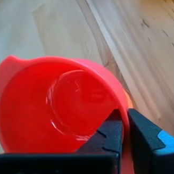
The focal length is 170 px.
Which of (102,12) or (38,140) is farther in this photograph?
(102,12)

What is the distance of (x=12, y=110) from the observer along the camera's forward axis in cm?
12.1

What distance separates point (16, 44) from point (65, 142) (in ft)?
0.725

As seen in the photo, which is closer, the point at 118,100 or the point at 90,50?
the point at 118,100

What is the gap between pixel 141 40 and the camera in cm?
19.3

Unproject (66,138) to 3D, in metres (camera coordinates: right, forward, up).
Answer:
(-0.015, 0.131, -0.038)

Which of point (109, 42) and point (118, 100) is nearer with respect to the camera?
point (118, 100)

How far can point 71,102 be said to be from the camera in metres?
0.131

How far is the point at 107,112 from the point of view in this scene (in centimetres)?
12.3

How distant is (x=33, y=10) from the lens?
28.9cm

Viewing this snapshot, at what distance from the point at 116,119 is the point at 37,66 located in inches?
2.38

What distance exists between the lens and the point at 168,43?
6.98 inches

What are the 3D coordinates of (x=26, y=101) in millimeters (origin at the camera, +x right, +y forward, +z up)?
(-41, 126, -10)

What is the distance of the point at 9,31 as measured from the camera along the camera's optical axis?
30.8 cm

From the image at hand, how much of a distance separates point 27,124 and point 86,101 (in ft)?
0.143

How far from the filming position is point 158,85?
0.575 ft

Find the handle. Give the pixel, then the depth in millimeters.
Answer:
(125, 114), 90 millimeters
